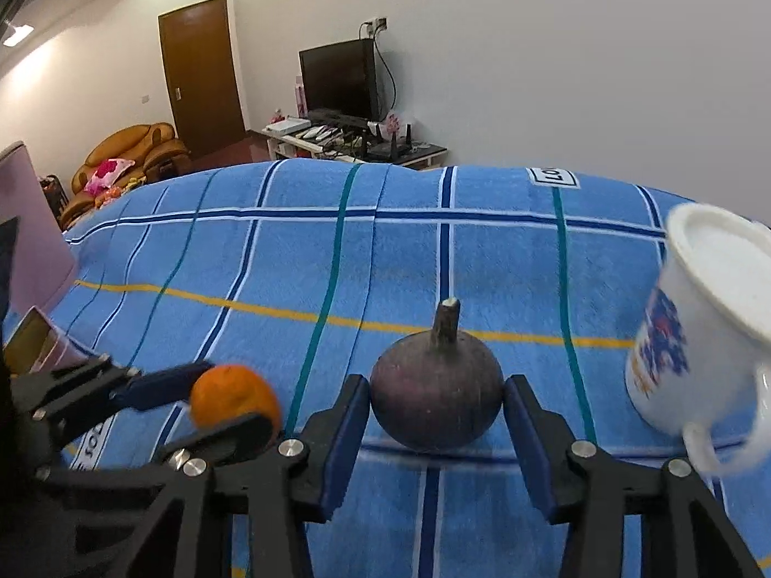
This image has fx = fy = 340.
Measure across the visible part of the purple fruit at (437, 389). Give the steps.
Physical size ≈ 4.8 cm
Opposite edges: (387, 433), (487, 346)
Apparent size = √((487 - 387)² + (433 - 346)²) = 133 px
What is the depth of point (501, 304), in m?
0.225
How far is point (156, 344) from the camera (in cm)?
19.8
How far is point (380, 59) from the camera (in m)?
1.372
